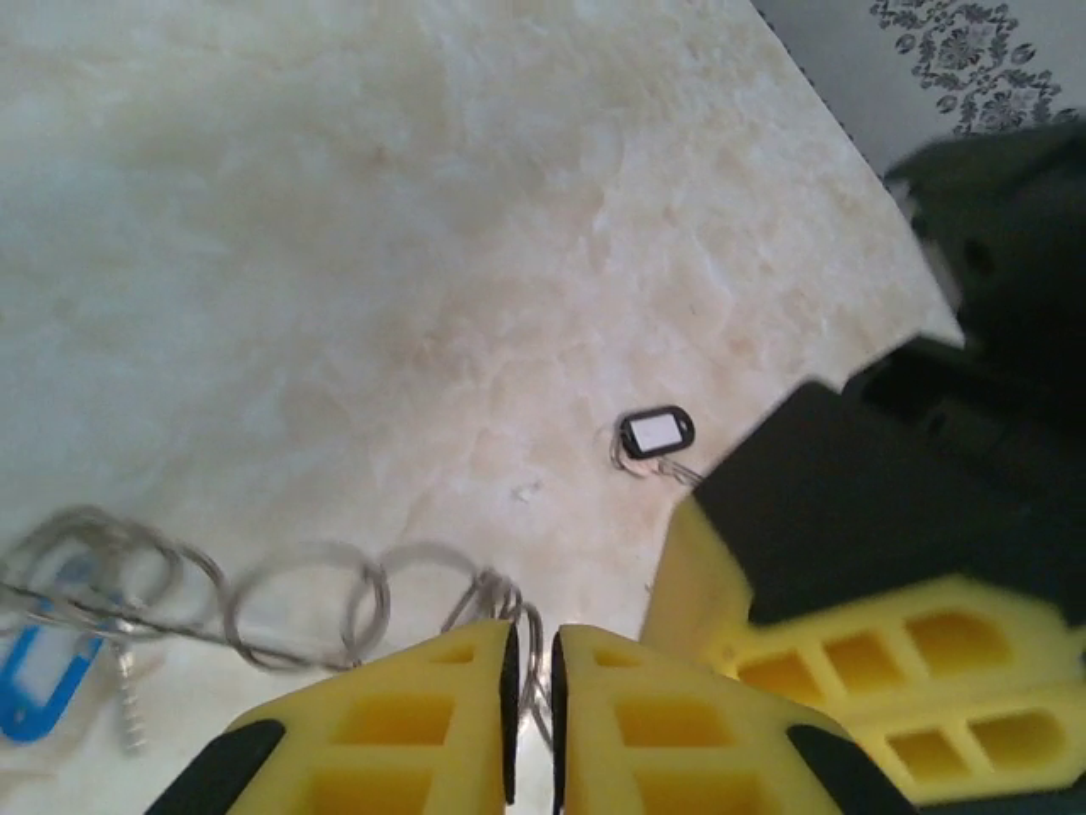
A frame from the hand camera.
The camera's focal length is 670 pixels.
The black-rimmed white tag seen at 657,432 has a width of 22 mm.
